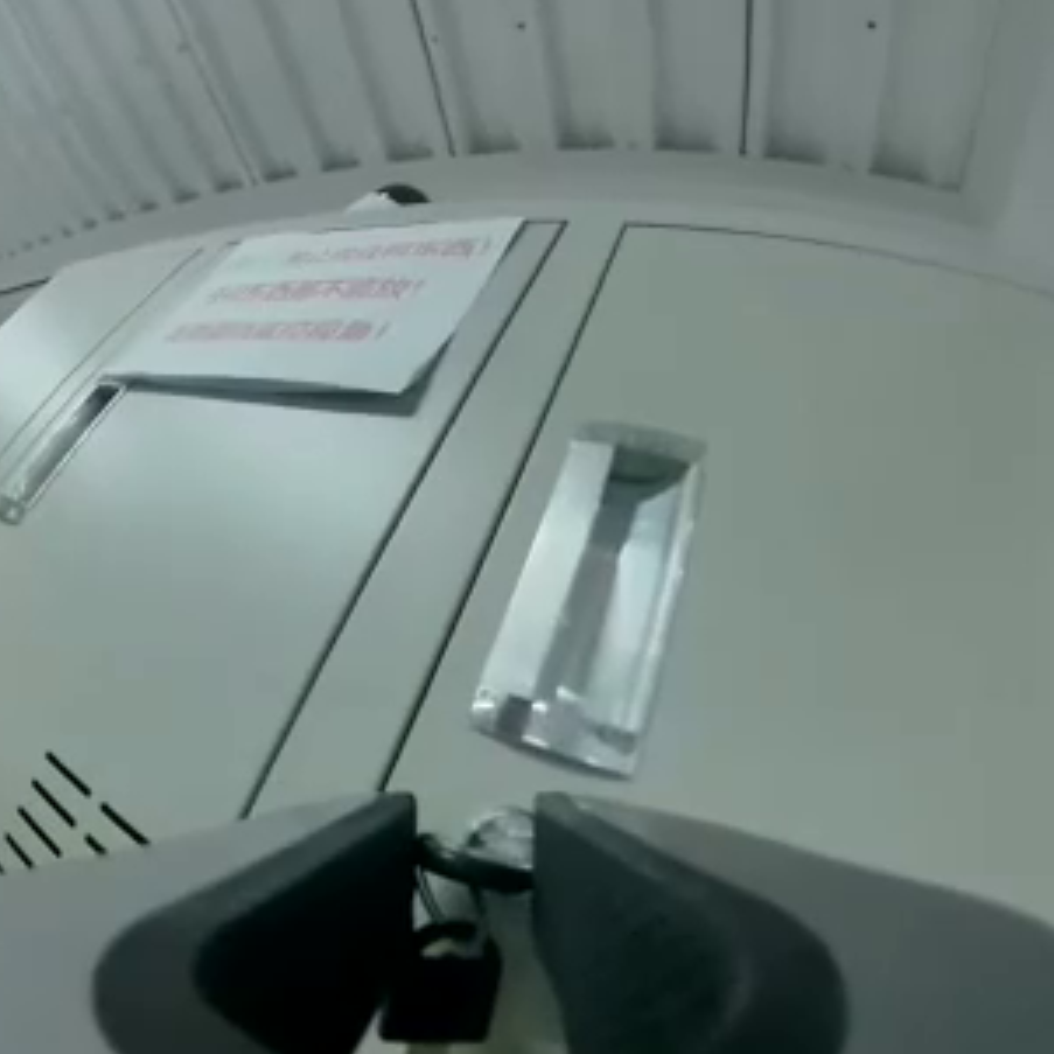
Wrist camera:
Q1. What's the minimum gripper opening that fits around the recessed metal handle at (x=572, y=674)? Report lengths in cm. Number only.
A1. 4.1

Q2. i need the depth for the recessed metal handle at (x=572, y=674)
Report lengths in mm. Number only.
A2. 127

